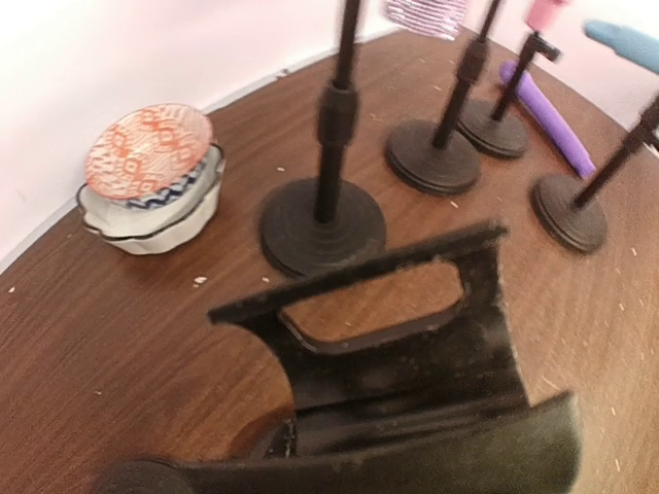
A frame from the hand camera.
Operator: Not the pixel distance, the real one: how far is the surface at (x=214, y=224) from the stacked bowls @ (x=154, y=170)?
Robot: 8.6 centimetres
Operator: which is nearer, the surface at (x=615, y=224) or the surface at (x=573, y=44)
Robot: the surface at (x=615, y=224)
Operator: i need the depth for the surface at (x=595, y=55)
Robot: 50.8 centimetres
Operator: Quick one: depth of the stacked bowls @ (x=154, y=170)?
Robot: 29.8 centimetres
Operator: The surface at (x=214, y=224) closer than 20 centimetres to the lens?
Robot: nope
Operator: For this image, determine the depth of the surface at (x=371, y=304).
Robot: 27.5 centimetres
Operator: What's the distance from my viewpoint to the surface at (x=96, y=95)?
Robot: 27.1 centimetres
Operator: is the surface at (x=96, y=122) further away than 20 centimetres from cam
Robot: yep
